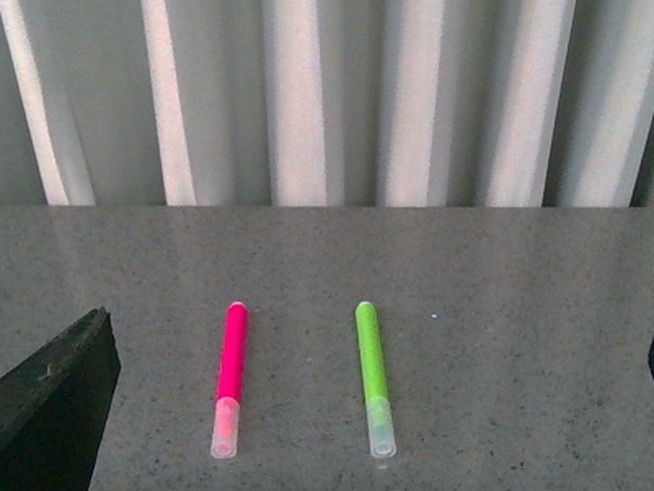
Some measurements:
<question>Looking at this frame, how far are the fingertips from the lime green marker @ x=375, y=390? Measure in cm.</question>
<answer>35.1 cm</answer>
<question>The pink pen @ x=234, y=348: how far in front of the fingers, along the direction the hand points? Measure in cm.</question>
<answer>27.0 cm</answer>
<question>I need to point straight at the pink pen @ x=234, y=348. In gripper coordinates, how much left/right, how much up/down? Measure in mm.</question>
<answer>71 mm left; 265 mm down</answer>
